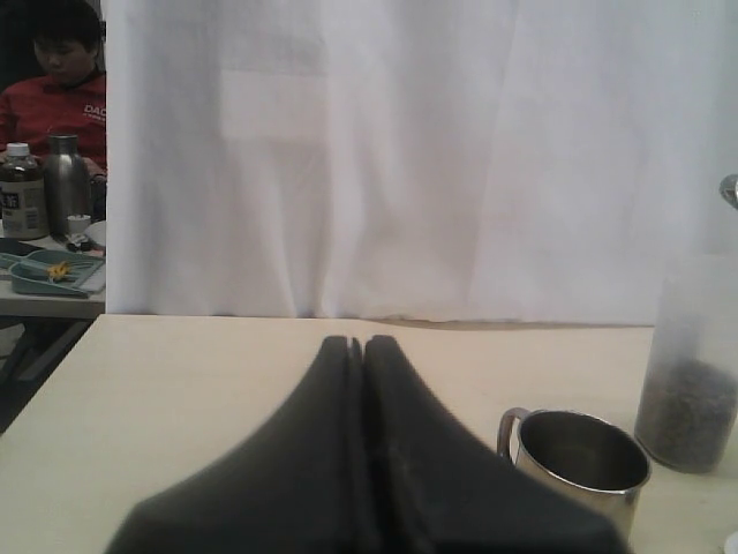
So how far away from us is the surface at (690, 516) in this picture? Answer in a sentence.
The surface at (690, 516) has a depth from the camera of 0.431 metres.
Of the surface at (279, 311) and the surface at (397, 384), which is a longer way from the camera? Answer in a sentence.
Of the surface at (279, 311) and the surface at (397, 384), the one with the larger depth is the surface at (279, 311).
Say which is more distant from the camera: the surface at (36, 269) or the surface at (283, 356). Answer in a sentence.
Seen from the camera, of the surface at (36, 269) and the surface at (283, 356) the further one is the surface at (36, 269).
